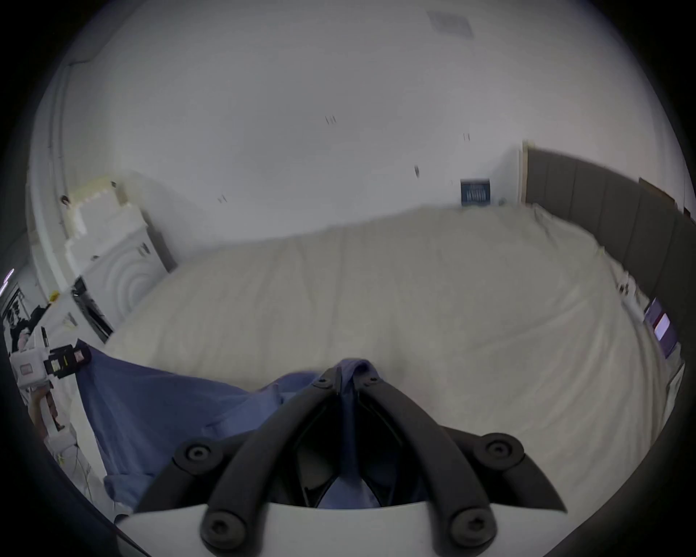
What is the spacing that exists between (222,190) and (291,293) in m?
0.80

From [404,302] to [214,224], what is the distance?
3.630 ft

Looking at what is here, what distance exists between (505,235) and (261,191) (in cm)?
104.3

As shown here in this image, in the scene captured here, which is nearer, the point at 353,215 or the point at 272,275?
the point at 272,275

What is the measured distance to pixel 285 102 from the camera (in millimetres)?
658

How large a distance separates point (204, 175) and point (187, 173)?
0.14m

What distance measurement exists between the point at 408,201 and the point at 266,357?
0.87 meters

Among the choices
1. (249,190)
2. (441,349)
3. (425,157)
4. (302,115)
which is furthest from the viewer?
(249,190)

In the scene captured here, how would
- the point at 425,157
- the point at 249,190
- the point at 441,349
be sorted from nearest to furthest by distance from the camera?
the point at 441,349 → the point at 425,157 → the point at 249,190

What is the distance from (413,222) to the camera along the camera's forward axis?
75.9cm

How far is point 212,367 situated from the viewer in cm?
34.8

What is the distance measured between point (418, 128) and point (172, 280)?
54.55 inches

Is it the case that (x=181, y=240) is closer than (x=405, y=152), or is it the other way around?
(x=405, y=152)

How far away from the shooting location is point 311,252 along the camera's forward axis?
70.8 cm

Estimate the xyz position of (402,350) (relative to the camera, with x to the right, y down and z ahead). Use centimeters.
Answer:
(9.0, 12.0, 32.4)

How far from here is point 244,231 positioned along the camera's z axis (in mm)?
1008

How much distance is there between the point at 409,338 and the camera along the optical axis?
1.114ft

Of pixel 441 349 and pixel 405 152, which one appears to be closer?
pixel 441 349

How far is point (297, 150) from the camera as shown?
2.594 ft

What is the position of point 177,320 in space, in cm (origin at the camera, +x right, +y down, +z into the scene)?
(-54.9, 13.4, 50.5)

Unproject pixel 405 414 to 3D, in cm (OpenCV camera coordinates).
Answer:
(2.0, 4.8, 6.1)

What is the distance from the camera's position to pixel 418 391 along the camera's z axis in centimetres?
26.0

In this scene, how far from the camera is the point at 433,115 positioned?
26.43 inches
